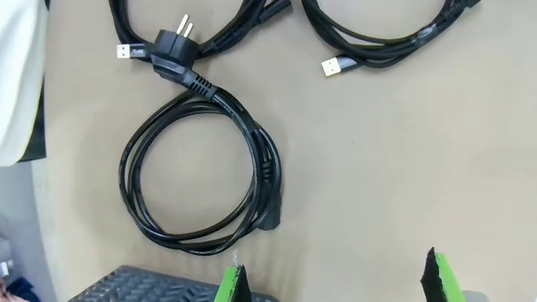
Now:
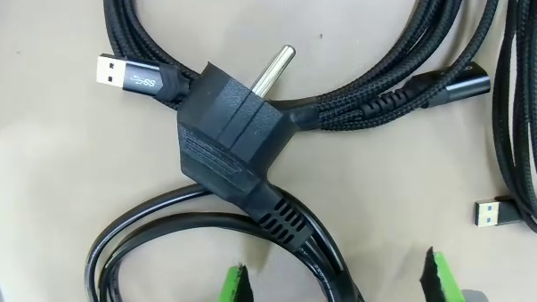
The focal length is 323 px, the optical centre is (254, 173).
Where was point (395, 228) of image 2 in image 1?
[278, 92]
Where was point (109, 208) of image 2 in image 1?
[130, 133]
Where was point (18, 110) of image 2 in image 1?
[73, 96]
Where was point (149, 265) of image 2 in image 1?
[156, 162]
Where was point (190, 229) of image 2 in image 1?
[174, 127]
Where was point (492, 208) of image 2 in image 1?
[332, 62]
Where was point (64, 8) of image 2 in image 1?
[94, 35]
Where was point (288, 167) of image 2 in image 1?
[213, 76]
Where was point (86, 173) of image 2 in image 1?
[117, 116]
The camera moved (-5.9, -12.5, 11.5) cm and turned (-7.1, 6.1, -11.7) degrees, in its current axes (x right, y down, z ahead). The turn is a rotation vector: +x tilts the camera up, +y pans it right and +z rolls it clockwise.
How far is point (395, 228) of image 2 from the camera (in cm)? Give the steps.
Same point in image 1: (278, 92)
Lens distortion: too large to triangulate
Depth: about 14.4 cm
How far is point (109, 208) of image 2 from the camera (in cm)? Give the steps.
Same point in image 1: (130, 133)
Lens distortion: too large to triangulate
Depth: about 17.0 cm
